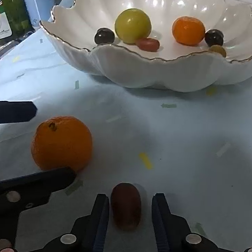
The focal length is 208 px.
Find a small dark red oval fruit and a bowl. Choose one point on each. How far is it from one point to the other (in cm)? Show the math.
Small dark red oval fruit: pixel (125, 211), depth ≈ 12.1 cm
Bowl: pixel (161, 59), depth ≈ 13.4 cm
Offset in the image plane ≈ 10.1 cm
Depth offset = 13.4 − 12.1 = 1.3 cm
Distance = √(offset in the image plane² + depth offset²) = √(10.1² + 1.3²) = 10.2 cm
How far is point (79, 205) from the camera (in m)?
0.137
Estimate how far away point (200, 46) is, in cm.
24.7
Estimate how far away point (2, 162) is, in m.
0.161
